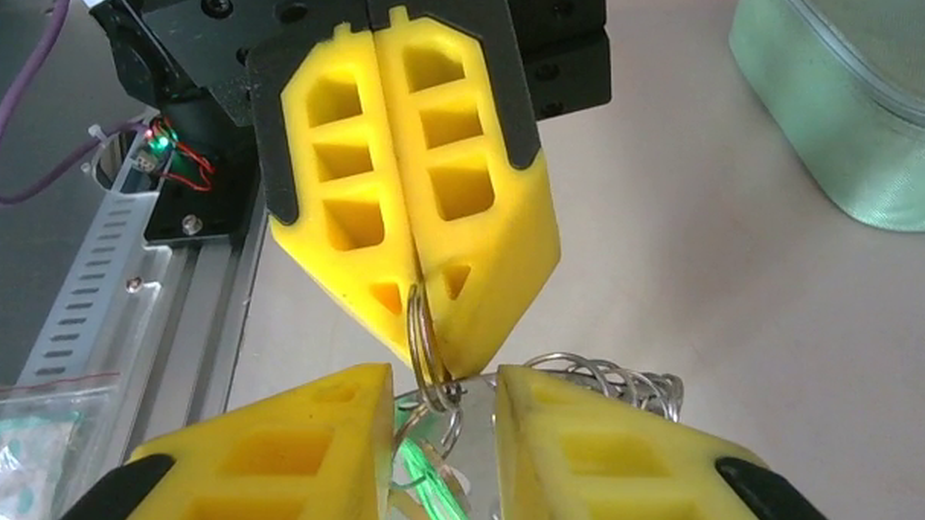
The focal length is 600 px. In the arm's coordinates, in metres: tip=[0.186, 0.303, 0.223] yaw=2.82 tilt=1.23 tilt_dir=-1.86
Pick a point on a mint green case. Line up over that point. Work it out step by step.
Mint green case: at (828, 40)
Spot straight below the gripper: below the picture
Error right in the picture ≈ 0.209 m
Error up in the picture ≈ 0.251 m
Picture right, in the arm's axes = (cos(yaw), sin(yaw)) = (cos(2.82), sin(2.82)) = (-0.949, 0.316)
Picture up, in the arm's axes = (-sin(yaw), cos(yaw)) = (-0.316, -0.949)
Move = error right × picture right + error up × picture up = 0.209 × (-0.949, 0.316) + 0.251 × (-0.316, -0.949) = (-0.278, -0.172) m
Target = tip + move = (0.186, 0.303) + (-0.278, -0.172) = (-0.092, 0.131) m
Distance to move = √((-0.278)² + (-0.172)²) = 0.327 m
Lined up before moving (within 0.02 m)? 0.327 ≥ 0.02, so no
